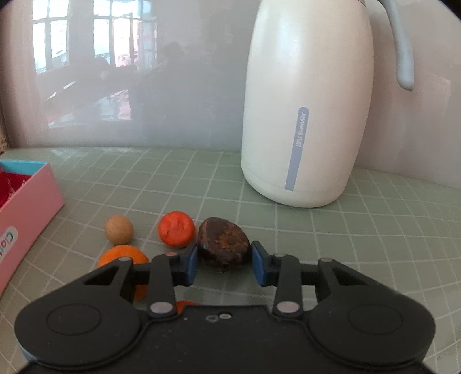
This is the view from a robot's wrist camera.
Query: The dark brown wrinkled round fruit at (223,243) — how wide is it in reality in centimetres? Round it.
Result: 3
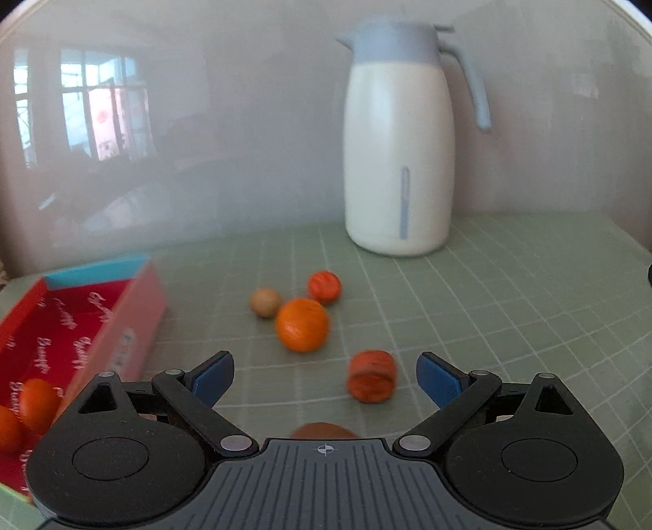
Query: The reddish-orange fruit at (302,324) — how wide is it in reality in centimetres? Round it.
Result: 4
